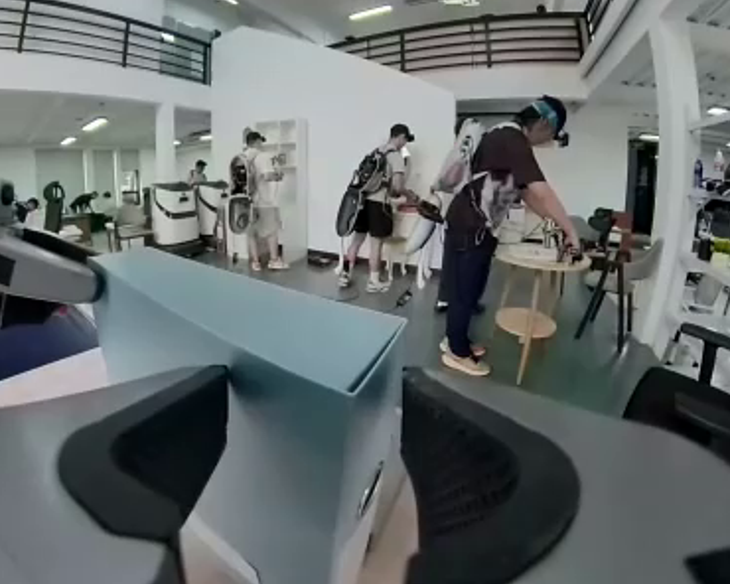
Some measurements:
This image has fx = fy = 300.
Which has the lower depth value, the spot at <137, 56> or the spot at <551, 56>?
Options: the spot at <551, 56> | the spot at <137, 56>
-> the spot at <137, 56>
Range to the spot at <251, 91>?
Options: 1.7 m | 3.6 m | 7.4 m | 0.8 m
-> 3.6 m
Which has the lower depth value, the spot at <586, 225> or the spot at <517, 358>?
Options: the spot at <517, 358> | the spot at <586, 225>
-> the spot at <517, 358>
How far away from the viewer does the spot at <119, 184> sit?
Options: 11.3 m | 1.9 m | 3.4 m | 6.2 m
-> 6.2 m
